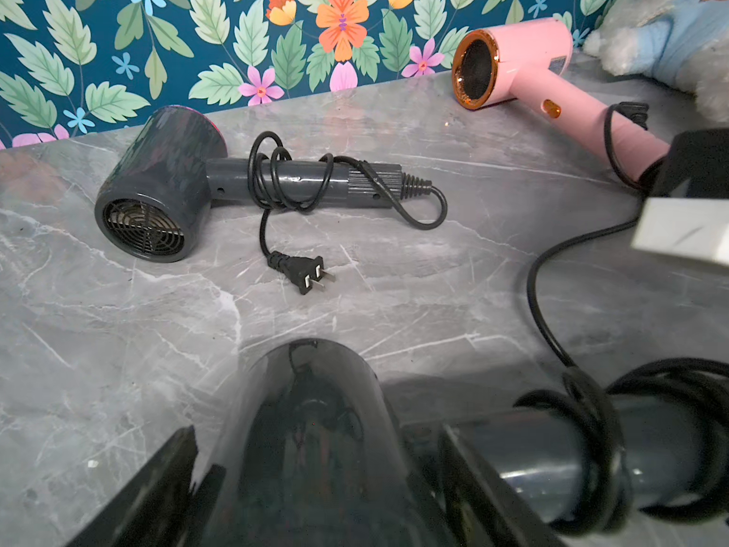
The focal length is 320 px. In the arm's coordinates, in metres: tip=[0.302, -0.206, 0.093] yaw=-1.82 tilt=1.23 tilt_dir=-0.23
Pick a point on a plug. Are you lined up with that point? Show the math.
Plug: at (302, 269)
Spot straight below the gripper: (331, 500)
Gap right in the picture: about -0.018 m
Gap up in the picture: about 0.129 m
Picture right, in the arm's axes = (cos(yaw), sin(yaw)) = (cos(-1.82), sin(-1.82)) = (-0.247, -0.969)
Picture up, in the arm's axes = (-sin(yaw), cos(yaw)) = (0.969, -0.247)
Move = gap right * picture right + gap up * picture up = -0.018 * (-0.247, -0.969) + 0.129 * (0.969, -0.247) = (0.129, -0.014) m
Goal = tip + move = (0.302, -0.206) + (0.129, -0.014) = (0.431, -0.220) m
Length of the move = sqrt(0.129^2 + (-0.014)^2) = 0.130 m
Lined up (within 0.02 m)? 0.130 >= 0.02, so no
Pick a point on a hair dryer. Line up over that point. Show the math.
Hair dryer: at (510, 62)
Spot straight below the gripper: (331, 500)
Gap right in the picture: about 0.203 m
Gap up in the picture: about 0.357 m
Picture right, in the arm's axes = (cos(yaw), sin(yaw)) = (cos(-1.82), sin(-1.82)) = (-0.247, -0.969)
Picture up, in the arm's axes = (-sin(yaw), cos(yaw)) = (0.969, -0.247)
Move = gap right * picture right + gap up * picture up = 0.203 * (-0.247, -0.969) + 0.357 * (0.969, -0.247) = (0.296, -0.285) m
Goal = tip + move = (0.302, -0.206) + (0.296, -0.285) = (0.598, -0.491) m
Length of the move = sqrt(0.296^2 + (-0.285)^2) = 0.411 m
Lined up before moving (within 0.02 m)? 0.411 >= 0.02, so no
